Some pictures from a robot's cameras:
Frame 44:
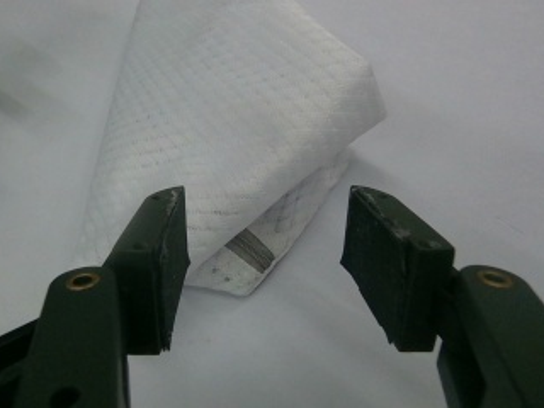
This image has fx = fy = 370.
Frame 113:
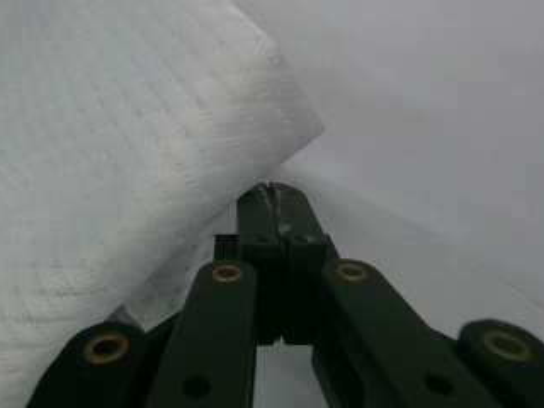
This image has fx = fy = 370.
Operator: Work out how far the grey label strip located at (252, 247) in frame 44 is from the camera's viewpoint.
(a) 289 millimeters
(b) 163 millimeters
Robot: b
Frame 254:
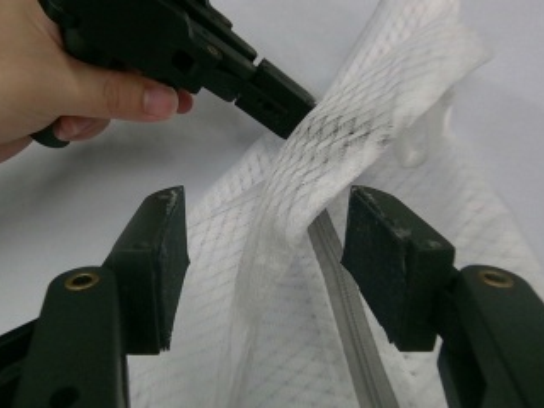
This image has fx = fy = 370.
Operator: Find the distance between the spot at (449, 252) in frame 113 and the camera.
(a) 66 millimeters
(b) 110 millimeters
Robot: b
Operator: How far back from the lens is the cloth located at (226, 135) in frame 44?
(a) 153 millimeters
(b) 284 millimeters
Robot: a
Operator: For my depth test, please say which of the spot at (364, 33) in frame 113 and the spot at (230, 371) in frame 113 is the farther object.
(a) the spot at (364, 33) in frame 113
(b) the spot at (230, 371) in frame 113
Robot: a
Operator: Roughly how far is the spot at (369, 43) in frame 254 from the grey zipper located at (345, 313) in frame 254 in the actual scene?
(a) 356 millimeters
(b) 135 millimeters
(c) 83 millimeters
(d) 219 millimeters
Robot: b
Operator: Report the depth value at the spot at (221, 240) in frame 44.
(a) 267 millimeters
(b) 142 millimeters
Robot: b
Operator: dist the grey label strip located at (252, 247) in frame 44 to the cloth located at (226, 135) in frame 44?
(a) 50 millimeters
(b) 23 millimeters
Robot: a
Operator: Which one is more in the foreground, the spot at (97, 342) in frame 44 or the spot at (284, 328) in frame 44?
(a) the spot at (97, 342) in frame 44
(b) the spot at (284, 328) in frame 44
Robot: a
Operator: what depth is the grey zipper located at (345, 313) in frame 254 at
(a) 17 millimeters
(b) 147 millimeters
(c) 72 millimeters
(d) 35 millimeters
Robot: b
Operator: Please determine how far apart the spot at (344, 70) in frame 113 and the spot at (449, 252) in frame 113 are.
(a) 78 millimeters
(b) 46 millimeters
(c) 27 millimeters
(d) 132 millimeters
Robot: a
